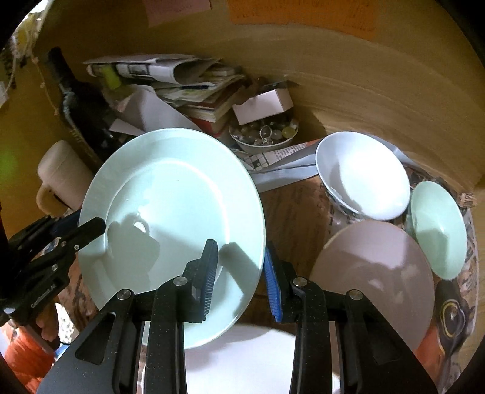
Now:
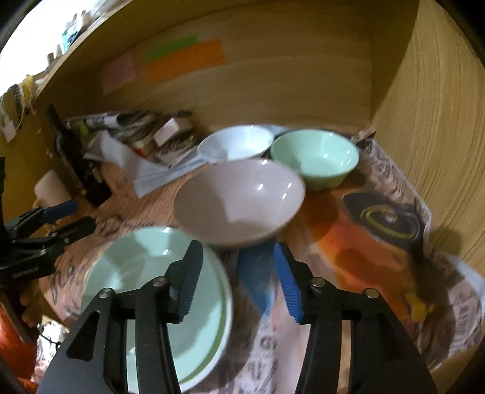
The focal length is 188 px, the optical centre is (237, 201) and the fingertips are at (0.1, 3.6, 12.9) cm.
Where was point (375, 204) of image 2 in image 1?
[451, 298]
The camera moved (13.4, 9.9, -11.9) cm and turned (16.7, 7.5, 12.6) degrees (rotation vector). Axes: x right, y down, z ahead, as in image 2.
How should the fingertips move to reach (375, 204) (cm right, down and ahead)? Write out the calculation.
Same point in image 1: (451, 298)
Lens distortion: too large to triangulate
Depth ≈ 22.6 cm
Right of the camera ≈ 20.7 cm
Down from the camera ≈ 0.5 cm
From the fingertips = (right, down, depth) − fingertips = (20.7, 0.5, 22.6) − (0.1, 3.6, 12.9) = (20.6, -3.1, 9.7) cm
Is that point where the fingertips would close? no
